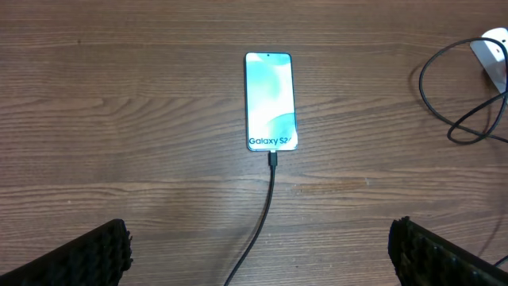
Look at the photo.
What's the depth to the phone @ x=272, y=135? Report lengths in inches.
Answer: Close to 15.2in.
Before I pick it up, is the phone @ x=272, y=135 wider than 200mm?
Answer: No.
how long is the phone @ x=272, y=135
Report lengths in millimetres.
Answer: I'd guess 158mm.
